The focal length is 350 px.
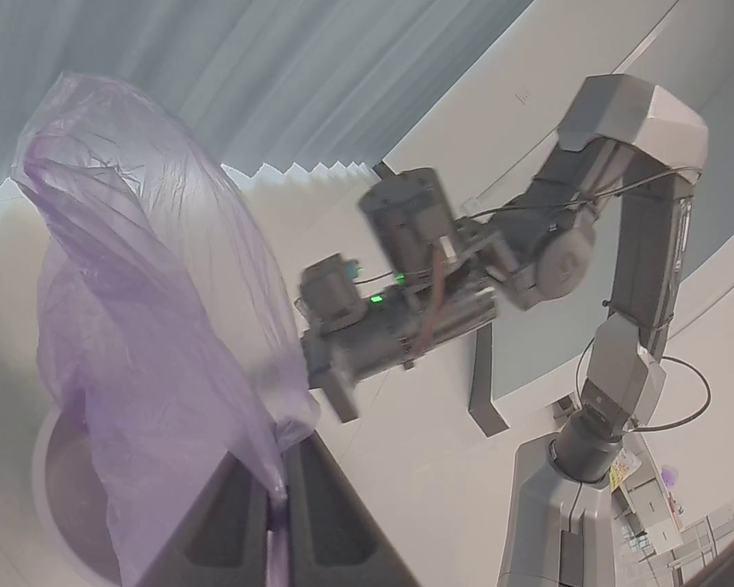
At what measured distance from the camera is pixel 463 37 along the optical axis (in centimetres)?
139.2

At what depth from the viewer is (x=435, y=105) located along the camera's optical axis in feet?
6.510

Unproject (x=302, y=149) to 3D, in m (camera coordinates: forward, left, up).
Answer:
(1.193, 0.218, 0.517)

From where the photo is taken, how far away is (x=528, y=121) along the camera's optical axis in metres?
1.892

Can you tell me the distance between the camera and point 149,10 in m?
0.315

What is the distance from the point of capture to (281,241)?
1.025 metres

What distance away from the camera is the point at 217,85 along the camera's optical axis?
0.553m

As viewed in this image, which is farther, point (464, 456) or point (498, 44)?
point (498, 44)

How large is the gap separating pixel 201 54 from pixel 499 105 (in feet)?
6.183

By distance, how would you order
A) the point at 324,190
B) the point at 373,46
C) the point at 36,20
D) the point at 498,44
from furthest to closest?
1. the point at 498,44
2. the point at 324,190
3. the point at 373,46
4. the point at 36,20

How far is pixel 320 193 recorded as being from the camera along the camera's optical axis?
4.648 ft

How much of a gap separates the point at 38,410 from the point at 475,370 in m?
1.509

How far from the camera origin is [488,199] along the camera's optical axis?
2.132 metres

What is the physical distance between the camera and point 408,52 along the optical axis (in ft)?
3.532

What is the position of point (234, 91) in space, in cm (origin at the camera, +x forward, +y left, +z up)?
(66.5, 27.8, 45.0)

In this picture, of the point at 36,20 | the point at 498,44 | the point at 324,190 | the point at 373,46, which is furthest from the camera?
the point at 498,44

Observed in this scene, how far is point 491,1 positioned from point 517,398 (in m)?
1.616

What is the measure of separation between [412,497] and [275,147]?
1071 mm

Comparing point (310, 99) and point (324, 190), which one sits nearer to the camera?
point (310, 99)

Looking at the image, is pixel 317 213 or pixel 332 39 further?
pixel 317 213

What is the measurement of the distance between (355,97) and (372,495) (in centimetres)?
116.2

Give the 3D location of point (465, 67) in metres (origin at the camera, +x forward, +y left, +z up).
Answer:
(1.777, -0.621, 1.232)

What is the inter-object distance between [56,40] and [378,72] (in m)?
0.977
